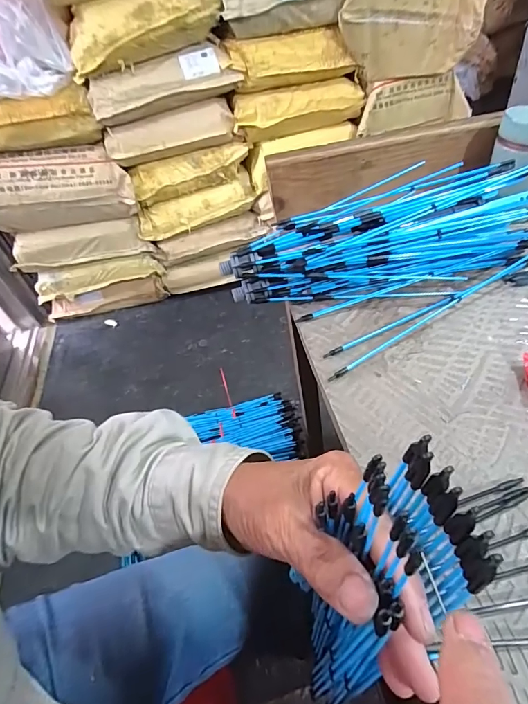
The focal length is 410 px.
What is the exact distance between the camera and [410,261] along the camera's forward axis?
388 mm

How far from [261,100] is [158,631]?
1295mm

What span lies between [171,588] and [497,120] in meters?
0.629

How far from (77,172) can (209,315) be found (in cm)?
60.1

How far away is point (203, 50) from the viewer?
1.095 metres

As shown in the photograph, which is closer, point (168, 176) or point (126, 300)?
point (168, 176)

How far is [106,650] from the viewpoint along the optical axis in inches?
16.60

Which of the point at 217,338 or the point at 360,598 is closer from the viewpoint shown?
the point at 360,598

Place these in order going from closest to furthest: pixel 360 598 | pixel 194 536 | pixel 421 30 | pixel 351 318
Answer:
pixel 360 598 → pixel 194 536 → pixel 351 318 → pixel 421 30

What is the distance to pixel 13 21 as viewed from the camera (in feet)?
3.185

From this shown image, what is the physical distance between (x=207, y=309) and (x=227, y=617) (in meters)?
1.176

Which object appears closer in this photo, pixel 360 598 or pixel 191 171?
pixel 360 598

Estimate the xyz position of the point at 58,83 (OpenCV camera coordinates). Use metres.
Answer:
(-0.535, -0.709, 1.072)

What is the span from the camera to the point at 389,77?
1.173m

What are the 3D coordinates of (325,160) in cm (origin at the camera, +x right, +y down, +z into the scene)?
(6.9, -21.3, 43.1)

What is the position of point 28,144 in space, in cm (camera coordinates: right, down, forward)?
(-65.8, -59.0, 117.2)

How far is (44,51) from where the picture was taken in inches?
39.89

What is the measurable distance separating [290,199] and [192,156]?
0.977m

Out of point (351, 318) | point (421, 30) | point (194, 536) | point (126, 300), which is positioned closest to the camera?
point (194, 536)

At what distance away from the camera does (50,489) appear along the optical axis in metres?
0.281

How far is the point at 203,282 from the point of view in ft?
5.093

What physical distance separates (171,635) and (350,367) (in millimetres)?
319

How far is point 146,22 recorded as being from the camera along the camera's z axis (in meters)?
0.988
